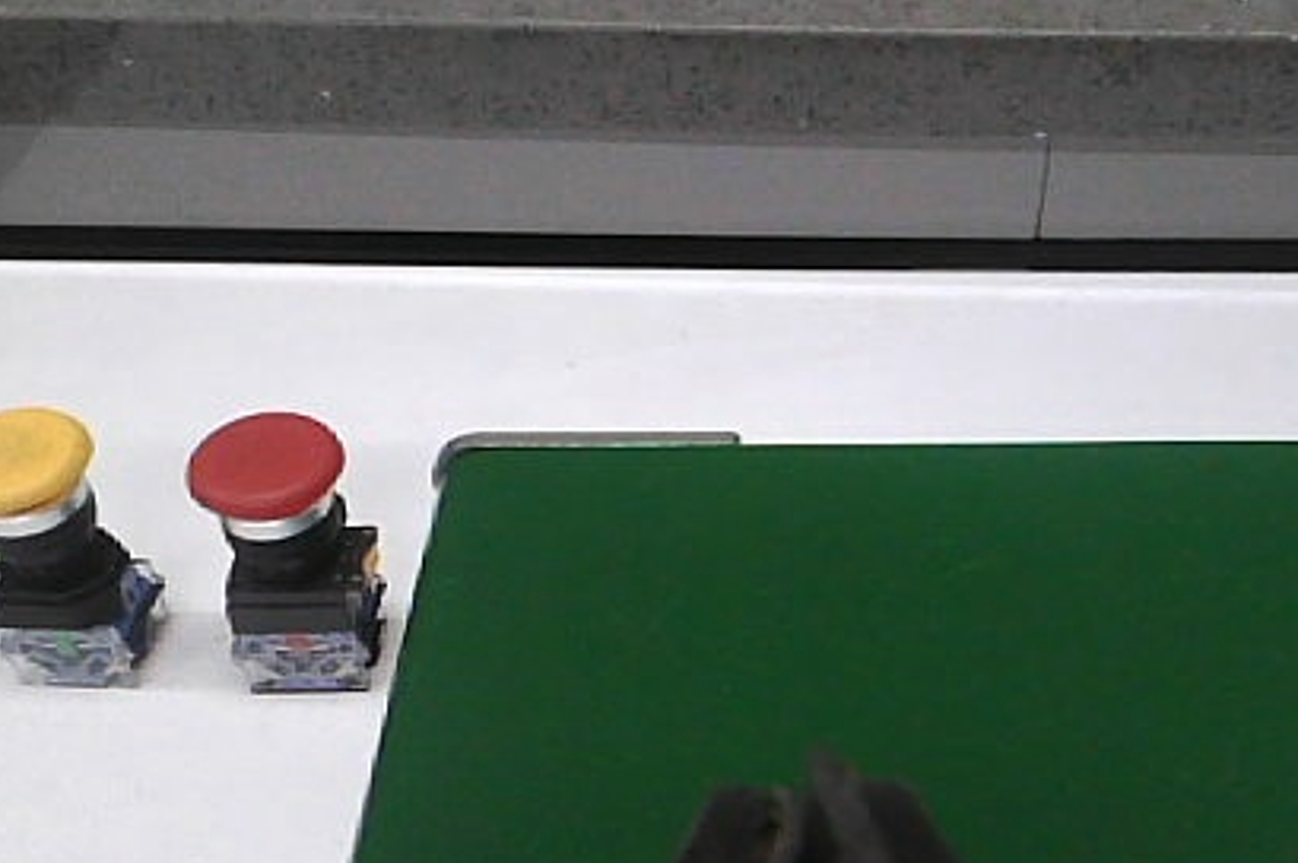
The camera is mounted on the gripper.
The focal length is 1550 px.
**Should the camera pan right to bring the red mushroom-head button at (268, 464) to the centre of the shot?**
no

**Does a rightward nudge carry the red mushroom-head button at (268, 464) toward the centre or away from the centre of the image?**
toward the centre

